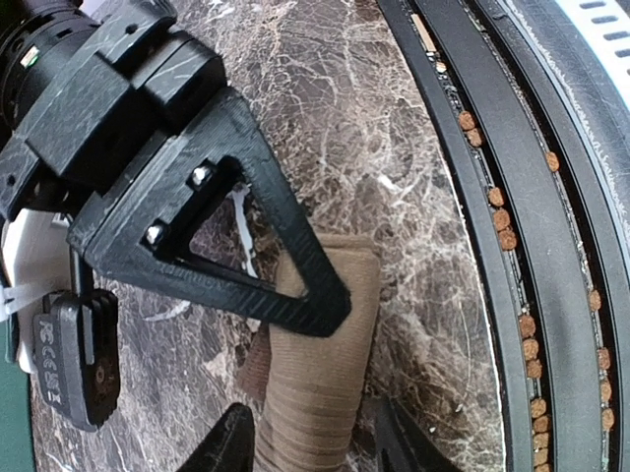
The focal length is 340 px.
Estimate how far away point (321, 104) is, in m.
0.16
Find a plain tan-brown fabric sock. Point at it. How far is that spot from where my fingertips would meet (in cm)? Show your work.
Where the fingertips would meet: at (314, 415), depth ≈ 9.2 cm
Plain tan-brown fabric sock: at (316, 374), depth ≈ 10.5 cm
Ahead = object depth − fingertip depth = 10.5 − 9.2 = 1.3 cm
Right of the fingertips ≈ 0.1 cm
Down from the fingertips ≈ -0.9 cm
Distance = √(ahead² + right² + down²) = √(1.3² + 0.1² + (-0.9)²) = 1.6 cm
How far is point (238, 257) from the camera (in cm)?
16.1
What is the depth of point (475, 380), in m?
0.11
